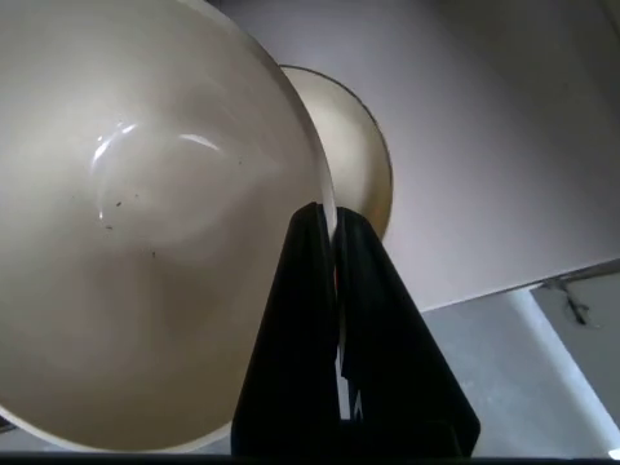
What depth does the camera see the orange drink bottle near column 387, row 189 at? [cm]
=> no orange drink bottle in this image
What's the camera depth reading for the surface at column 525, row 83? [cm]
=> 20.4
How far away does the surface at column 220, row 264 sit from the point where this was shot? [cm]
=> 18.8
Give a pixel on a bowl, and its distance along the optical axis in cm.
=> column 107, row 221, 19.3cm
